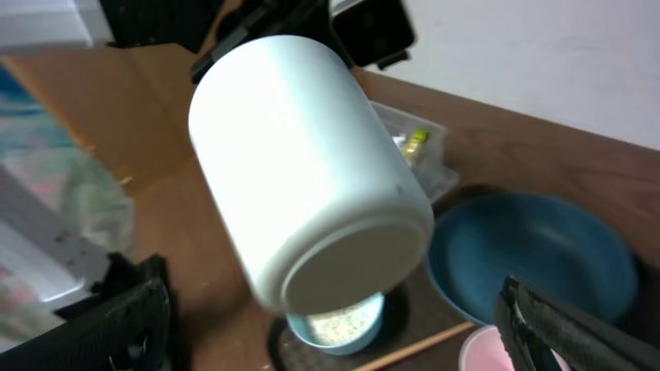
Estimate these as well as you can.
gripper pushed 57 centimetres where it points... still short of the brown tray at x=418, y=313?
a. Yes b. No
b
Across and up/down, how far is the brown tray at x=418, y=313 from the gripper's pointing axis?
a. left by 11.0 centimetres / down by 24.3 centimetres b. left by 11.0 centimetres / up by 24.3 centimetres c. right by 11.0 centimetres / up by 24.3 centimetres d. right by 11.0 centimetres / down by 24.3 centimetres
d
